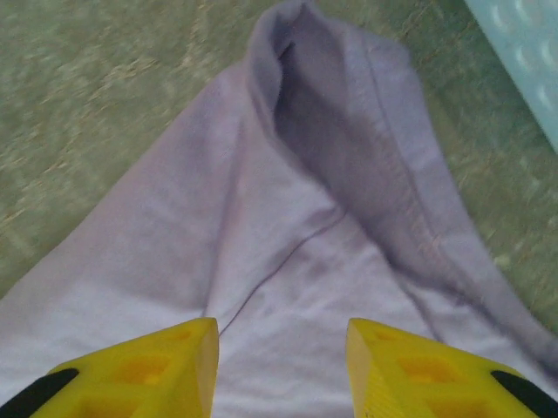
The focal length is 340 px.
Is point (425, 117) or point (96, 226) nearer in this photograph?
point (425, 117)

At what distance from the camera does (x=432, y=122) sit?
0.14 meters

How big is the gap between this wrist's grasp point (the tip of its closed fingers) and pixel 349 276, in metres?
0.07

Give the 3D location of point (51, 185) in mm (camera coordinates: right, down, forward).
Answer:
(-120, -11, 175)

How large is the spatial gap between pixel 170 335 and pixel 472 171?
127 mm

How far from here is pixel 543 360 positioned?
0.16 meters

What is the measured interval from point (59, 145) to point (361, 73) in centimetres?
14.7

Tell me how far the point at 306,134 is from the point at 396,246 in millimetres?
64

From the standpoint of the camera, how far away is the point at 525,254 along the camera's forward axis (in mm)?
145

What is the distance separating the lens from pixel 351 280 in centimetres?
16.2

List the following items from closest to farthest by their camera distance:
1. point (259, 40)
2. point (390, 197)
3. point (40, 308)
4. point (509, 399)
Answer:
point (509, 399) < point (259, 40) < point (390, 197) < point (40, 308)

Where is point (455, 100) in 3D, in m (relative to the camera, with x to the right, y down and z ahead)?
(0.067, -0.041, 0.131)

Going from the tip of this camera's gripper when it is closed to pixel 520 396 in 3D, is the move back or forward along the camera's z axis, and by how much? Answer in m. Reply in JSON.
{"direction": "back", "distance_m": 0.037}

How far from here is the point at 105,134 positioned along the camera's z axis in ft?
0.53

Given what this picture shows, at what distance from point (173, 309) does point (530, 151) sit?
0.17m

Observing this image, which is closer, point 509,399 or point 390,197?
point 509,399

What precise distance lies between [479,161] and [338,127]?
0.06 m

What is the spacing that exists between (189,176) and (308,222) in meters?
0.06

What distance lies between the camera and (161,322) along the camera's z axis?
0.563 ft

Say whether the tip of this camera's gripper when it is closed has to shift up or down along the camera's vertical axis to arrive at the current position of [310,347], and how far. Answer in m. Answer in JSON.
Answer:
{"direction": "down", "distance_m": 0.039}

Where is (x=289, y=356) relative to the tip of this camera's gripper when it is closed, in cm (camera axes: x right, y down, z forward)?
(0.4, 4.6, 9.1)

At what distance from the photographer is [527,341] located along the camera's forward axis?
158 mm

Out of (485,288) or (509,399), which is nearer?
(509,399)

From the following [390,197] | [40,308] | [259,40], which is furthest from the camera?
[40,308]

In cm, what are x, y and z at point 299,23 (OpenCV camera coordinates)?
(0.6, -6.8, 12.7)

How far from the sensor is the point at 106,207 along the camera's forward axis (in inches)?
6.49

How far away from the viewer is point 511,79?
125 mm
